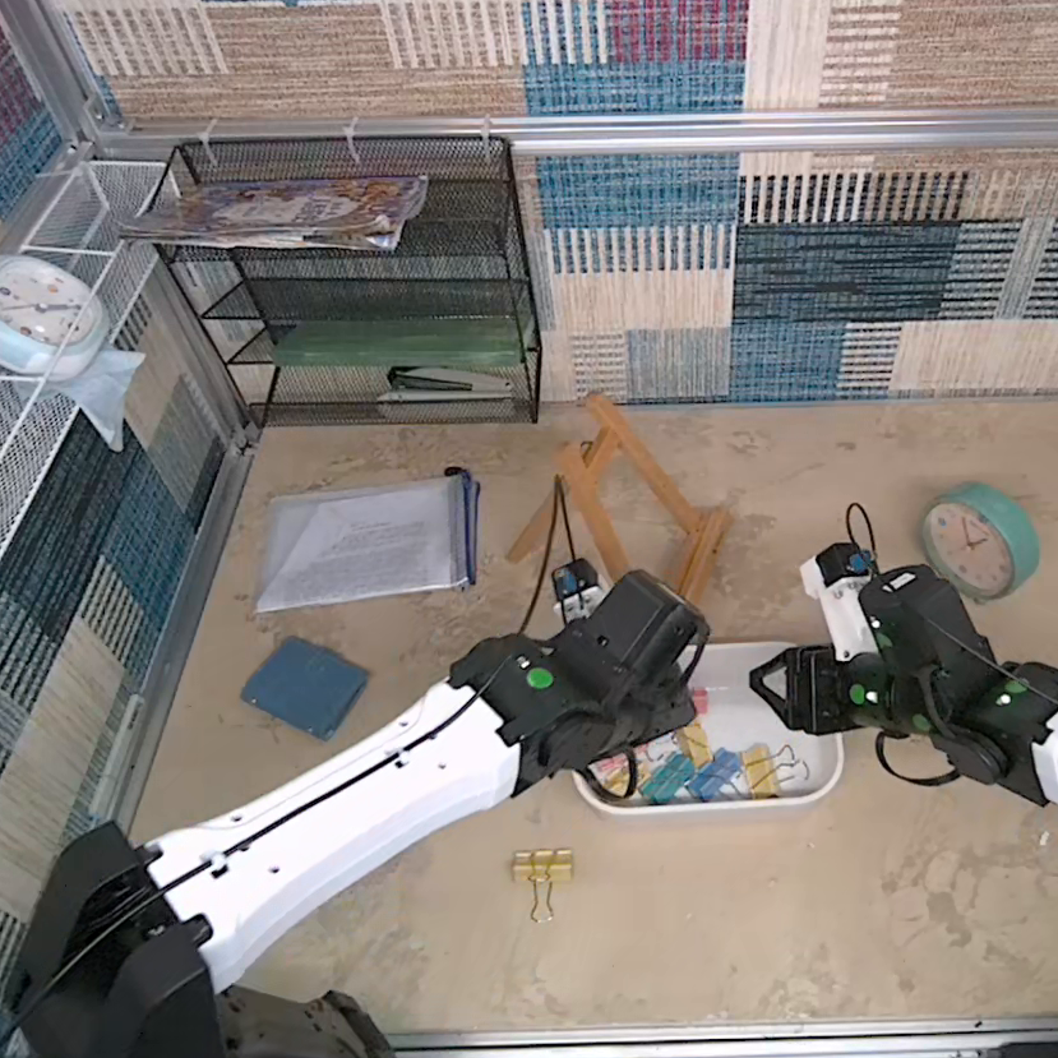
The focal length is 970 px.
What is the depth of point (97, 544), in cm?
96.7
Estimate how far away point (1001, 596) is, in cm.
100.4
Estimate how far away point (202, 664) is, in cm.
100.3
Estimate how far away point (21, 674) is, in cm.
85.0
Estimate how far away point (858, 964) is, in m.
0.821
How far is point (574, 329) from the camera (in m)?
1.171
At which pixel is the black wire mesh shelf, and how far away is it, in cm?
(416, 329), 115.1 cm
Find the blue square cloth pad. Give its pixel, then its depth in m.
(313, 688), 0.980 m
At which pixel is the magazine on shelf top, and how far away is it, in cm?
(266, 212), 89.1 cm
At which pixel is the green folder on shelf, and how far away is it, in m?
(449, 343), 0.985 m
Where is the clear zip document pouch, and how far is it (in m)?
(419, 535), 1.089 m
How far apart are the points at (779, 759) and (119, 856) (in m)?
0.594
